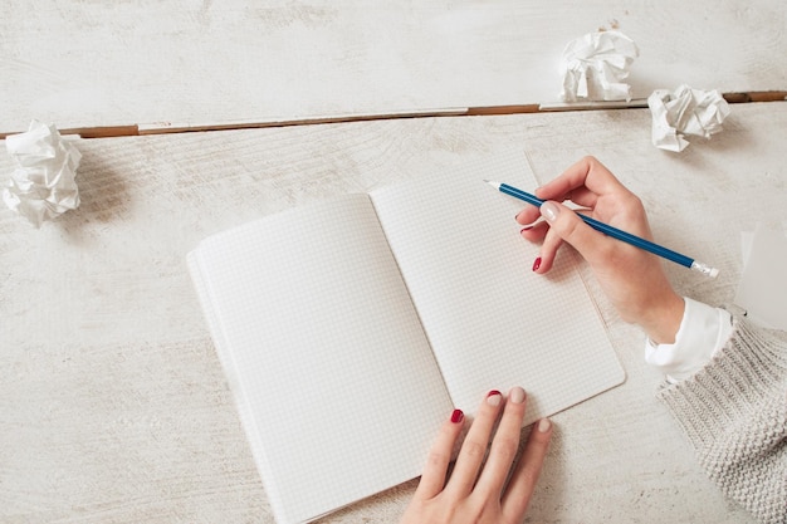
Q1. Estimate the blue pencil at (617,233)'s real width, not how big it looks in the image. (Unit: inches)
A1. Around 0.2 inches across.

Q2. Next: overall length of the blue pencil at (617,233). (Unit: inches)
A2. I make the blue pencil at (617,233) about 7.3 inches.

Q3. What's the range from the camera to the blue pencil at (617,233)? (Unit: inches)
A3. Roughly 25.0 inches.

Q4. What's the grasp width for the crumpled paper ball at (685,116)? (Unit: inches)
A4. 2.5 inches, roughly.

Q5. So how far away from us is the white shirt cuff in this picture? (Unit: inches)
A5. Depth: 24.9 inches.

